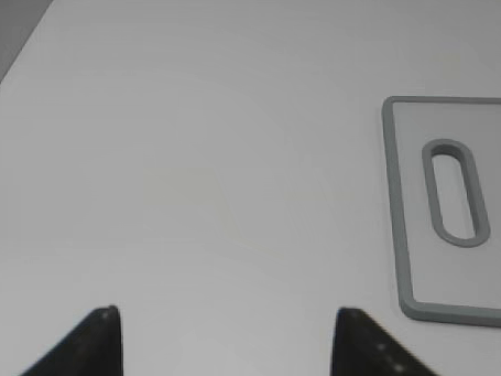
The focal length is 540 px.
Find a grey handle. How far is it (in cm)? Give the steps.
Position in the image: (449, 148)
Edge pixels: (428, 198), (480, 188)
Size in pixels = √((480 - 428)² + (198 - 188)²) = 53 px
Actual size ≈ 4.1 cm
Distance from the camera = focal length × actual size / size in pixels = 540 × 4.1 / 53 = 41.8 cm
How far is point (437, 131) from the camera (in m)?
0.471
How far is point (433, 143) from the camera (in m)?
0.461
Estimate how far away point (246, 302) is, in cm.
38.5
